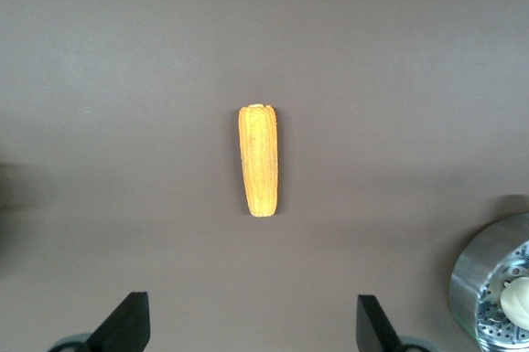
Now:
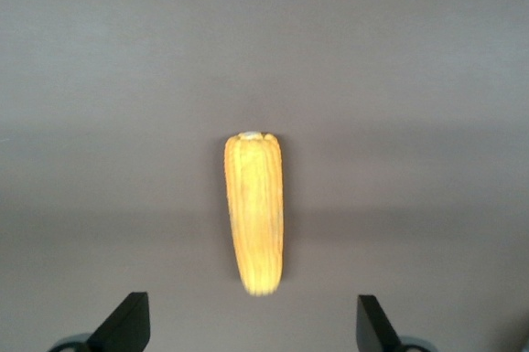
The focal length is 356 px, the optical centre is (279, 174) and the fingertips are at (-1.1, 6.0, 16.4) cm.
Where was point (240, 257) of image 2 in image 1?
[248, 188]
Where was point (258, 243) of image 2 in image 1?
[261, 178]
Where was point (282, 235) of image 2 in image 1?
[277, 174]
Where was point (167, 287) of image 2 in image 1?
[194, 217]
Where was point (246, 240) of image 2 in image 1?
[252, 175]
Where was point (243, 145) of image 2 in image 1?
[251, 110]
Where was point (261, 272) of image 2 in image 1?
[262, 198]
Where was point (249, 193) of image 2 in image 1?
[255, 142]
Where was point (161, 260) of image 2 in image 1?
[190, 197]
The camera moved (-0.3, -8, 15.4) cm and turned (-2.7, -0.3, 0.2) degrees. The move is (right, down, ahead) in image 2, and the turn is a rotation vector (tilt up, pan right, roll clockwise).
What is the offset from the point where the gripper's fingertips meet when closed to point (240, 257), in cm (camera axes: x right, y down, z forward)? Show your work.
Match in image 1: (248, 188)
Lens distortion: small
With the camera's turn undone = (248, 188) rotated by (2.7, 0.3, -0.2) degrees = (250, 171)
Shift in y = 171 - 257 = -86 px
Pixels from centre = 171 - 174 = -3 px
Depth = (focal length * move down - pixels from centre * move ahead) / shift = (356 * (-8) - (-3) * 15.4) / (-86) = (-2848 - (-46.2)) / (-86) = -2801.8 / (-86) = 32.6 cm
Right of the camera = (x - centre x) * depth / focal length = (240 - 279) * 32.6 / 356 = -3.6 cm
Down from the camera = (y - centre y) * depth / focal length = (257 - 174) * 32.6 / 356 = 7.6 cm
From the fingertips = (right, down, depth) - fingertips = (-3.6, 7.6, 32.6) - (-1.1, 6.0, 16.4) = (-2.5, 1.6, 16.2) cm
Between the fingers? no
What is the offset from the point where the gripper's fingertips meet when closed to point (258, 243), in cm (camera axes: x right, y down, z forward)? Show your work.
Match in image 1: (261, 178)
Lens distortion: small
With the camera's turn undone = (261, 178) rotated by (2.7, 0.3, -0.2) degrees = (263, 161)
Shift in y = 161 - 243 = -82 px
Pixels from centre = 161 - 174 = -13 px
Depth = (focal length * move down - pixels from centre * move ahead) / shift = (356 * (-8) - (-13) * 15.4) / (-82) = (-2848 - (-200.2)) / (-82) = -2647.8 / (-82) = 32.3 cm
Right of the camera = (x - centre x) * depth / focal length = (258 - 279) * 32.3 / 356 = -1.9 cm
Down from the camera = (y - centre y) * depth / focal length = (243 - 174) * 32.3 / 356 = 6.3 cm
From the fingertips = (right, down, depth) - fingertips = (-1.9, 6.3, 32.3) - (-1.1, 6.0, 16.4) = (-0.8, 0.3, 15.9) cm
Between the fingers? no
